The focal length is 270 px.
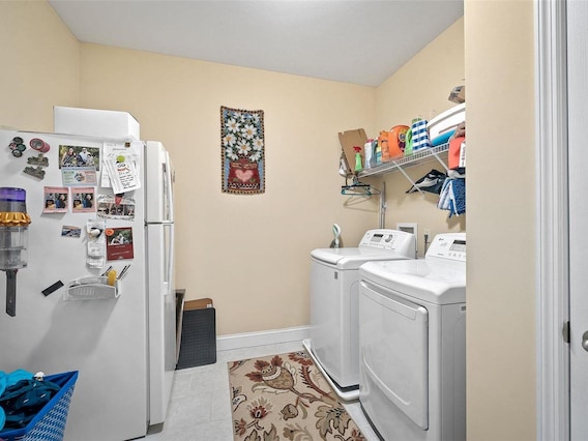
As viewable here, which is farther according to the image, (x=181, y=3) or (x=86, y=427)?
(x=181, y=3)

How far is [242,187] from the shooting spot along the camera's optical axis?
8.33ft

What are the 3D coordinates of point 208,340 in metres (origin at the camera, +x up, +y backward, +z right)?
(-1.00, -2.25, -0.71)

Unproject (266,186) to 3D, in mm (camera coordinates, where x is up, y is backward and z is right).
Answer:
(328, -2606, -265)

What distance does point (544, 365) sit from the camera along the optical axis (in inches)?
27.1

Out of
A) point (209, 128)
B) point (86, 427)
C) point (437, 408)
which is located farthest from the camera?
point (209, 128)

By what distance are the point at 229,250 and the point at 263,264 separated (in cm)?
36

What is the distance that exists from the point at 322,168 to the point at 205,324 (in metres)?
1.83

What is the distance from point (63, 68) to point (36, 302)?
1.70 meters

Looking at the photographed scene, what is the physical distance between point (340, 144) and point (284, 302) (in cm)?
173

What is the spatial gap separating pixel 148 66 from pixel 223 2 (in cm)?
97

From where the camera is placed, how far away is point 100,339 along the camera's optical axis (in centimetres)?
138

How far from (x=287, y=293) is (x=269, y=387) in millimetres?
891

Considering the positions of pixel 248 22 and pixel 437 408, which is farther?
pixel 248 22

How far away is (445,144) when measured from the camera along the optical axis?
1.64m

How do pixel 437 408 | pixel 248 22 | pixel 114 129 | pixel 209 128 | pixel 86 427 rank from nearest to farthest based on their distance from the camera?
pixel 437 408 → pixel 86 427 → pixel 114 129 → pixel 248 22 → pixel 209 128

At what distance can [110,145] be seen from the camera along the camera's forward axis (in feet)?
4.55

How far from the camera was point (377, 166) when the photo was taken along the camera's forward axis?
232cm

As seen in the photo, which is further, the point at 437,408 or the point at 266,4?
the point at 266,4

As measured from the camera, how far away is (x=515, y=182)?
76cm

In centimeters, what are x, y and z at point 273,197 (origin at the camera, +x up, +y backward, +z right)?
(23, -263, -20)

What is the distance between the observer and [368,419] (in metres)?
1.58

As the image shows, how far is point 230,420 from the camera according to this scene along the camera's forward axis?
5.27ft
